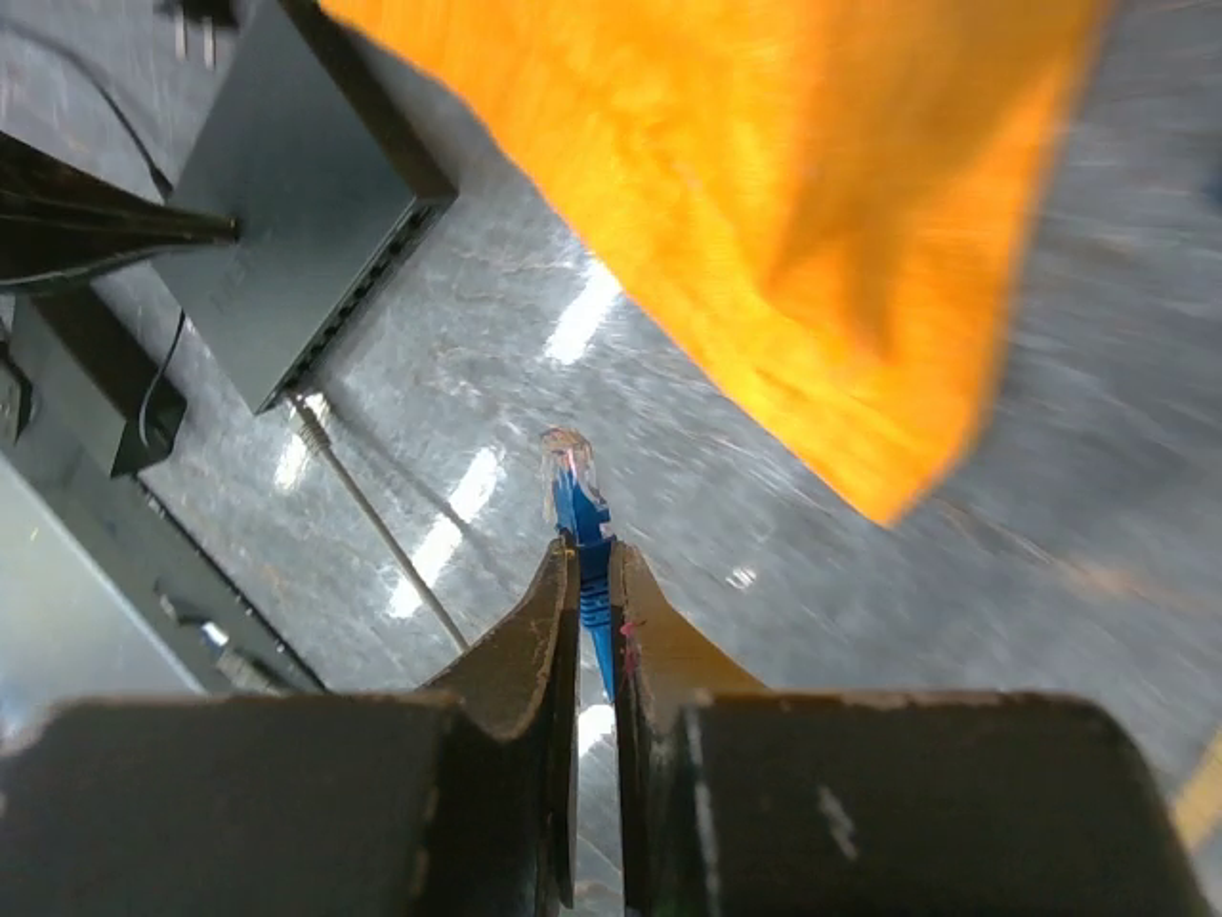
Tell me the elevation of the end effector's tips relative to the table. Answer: 13 cm
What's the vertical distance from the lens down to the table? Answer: 25 cm
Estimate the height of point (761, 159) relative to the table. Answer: 7 cm
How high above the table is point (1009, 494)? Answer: 0 cm
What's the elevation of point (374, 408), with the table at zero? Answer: 0 cm
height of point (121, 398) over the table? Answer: 3 cm
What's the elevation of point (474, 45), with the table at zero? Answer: 2 cm
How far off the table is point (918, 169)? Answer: 2 cm
